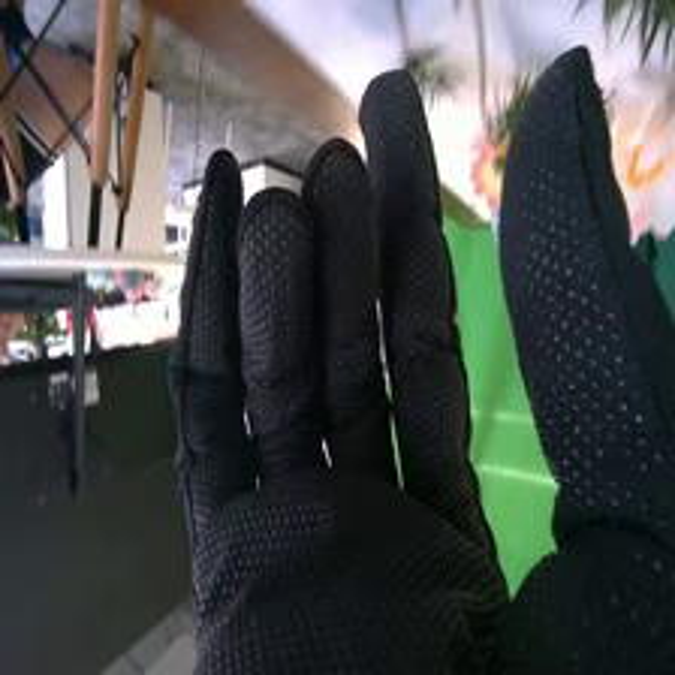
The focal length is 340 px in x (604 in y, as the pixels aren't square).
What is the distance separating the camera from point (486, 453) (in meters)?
1.33

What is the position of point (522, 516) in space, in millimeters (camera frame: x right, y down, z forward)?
(689, 386, 1280)

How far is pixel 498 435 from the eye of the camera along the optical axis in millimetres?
1312

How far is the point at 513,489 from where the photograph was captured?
129.3cm

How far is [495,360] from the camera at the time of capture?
4.290 feet

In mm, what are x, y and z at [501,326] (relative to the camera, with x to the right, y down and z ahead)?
(614, -18, 1296)

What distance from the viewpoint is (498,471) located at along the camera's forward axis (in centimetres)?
131.4

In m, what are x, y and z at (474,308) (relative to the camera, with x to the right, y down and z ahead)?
(0.527, -0.059, 1.338)

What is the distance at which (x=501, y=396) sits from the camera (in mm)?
1302

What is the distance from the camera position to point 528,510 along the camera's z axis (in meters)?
1.27

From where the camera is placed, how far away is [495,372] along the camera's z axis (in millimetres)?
1309

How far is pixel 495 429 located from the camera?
1.31 m

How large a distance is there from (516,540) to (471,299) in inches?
21.46
